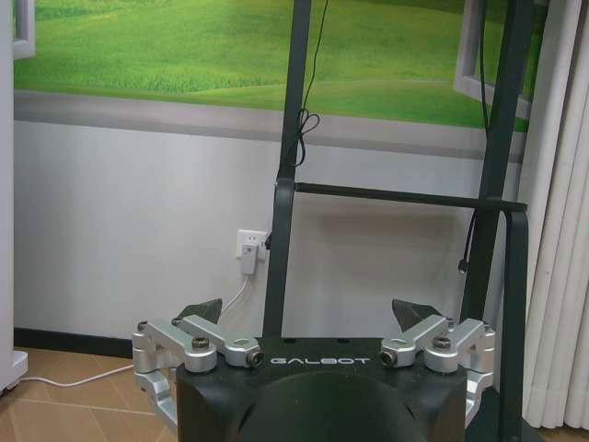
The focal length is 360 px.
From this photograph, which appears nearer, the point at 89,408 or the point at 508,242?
the point at 508,242

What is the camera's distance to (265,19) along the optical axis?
0.97 metres

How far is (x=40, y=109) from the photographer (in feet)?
3.36

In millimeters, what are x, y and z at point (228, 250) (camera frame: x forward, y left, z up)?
(1055, 175, -77)

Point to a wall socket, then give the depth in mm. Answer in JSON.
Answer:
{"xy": [251, 236], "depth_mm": 1038}

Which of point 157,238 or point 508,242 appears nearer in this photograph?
point 508,242

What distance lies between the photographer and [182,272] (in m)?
1.07

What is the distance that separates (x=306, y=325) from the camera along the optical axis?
42.37 inches

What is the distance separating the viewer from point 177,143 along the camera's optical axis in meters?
1.02

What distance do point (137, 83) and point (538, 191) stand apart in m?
1.09

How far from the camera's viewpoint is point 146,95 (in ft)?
3.31

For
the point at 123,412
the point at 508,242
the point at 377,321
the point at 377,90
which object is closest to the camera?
the point at 508,242

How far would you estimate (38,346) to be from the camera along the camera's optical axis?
1104 millimetres

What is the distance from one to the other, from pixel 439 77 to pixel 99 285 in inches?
45.27

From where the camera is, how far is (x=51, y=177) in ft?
3.44

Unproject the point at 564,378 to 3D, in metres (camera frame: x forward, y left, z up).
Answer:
(0.907, -0.703, -0.393)

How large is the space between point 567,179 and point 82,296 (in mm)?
1360

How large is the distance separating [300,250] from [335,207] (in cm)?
15.9
